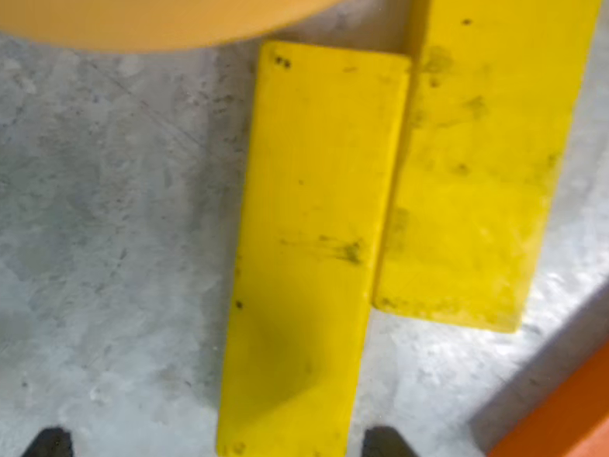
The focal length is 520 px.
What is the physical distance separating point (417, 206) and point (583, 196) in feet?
0.129

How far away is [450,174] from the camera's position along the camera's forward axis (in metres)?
0.108

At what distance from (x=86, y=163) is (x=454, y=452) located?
0.111 metres

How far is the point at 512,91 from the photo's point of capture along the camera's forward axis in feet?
0.336

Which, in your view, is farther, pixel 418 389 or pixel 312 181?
pixel 418 389

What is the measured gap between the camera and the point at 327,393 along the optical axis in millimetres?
121

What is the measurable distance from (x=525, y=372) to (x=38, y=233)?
4.71 inches

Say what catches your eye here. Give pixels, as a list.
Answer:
- orange-yellow tub (125,5)

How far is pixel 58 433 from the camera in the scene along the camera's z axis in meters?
0.091

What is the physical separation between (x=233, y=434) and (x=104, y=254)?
49 mm

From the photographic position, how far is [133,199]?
0.395 feet

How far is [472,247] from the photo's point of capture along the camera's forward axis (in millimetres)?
112

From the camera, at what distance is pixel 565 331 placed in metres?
0.134

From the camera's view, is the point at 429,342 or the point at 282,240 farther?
the point at 429,342

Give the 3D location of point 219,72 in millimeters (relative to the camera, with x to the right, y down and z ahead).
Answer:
(-19, -33, 112)

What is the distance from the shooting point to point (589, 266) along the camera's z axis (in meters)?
0.129

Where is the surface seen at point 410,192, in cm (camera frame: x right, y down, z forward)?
(2.0, -0.7, 10.8)

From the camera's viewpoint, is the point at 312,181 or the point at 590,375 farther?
the point at 590,375
